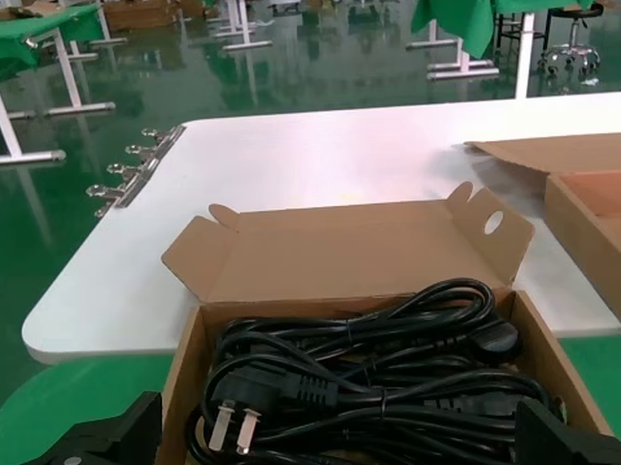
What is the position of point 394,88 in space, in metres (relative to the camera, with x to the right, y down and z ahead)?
(0.601, -1.028, 3.586)

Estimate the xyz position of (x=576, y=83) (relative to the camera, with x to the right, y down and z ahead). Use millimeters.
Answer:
(1763, -989, 3298)

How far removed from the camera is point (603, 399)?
1.088 feet

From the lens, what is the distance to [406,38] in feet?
16.182

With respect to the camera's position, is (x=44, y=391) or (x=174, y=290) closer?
(x=44, y=391)

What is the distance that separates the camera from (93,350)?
41.3 centimetres

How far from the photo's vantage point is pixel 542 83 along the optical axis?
332.5cm

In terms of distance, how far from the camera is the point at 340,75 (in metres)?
3.962

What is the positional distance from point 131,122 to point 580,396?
3476 millimetres

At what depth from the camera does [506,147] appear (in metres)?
0.590

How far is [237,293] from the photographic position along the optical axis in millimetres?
398

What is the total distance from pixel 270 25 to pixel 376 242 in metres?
5.938

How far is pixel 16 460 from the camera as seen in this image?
33.4 centimetres

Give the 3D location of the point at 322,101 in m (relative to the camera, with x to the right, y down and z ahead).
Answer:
(0.080, -0.895, 3.444)

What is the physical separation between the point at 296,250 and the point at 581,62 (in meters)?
3.749

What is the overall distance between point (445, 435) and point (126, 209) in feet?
1.568

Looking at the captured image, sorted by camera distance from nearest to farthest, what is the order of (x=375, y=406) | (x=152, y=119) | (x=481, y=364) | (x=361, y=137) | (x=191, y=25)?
(x=375, y=406) < (x=481, y=364) < (x=361, y=137) < (x=152, y=119) < (x=191, y=25)

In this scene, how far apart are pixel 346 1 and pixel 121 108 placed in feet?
12.831

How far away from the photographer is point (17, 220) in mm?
2319

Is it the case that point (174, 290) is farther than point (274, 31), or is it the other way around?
point (274, 31)

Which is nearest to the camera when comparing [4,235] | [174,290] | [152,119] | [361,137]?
[174,290]

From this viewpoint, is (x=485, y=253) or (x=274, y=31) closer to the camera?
(x=485, y=253)

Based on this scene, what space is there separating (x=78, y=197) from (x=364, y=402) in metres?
2.479
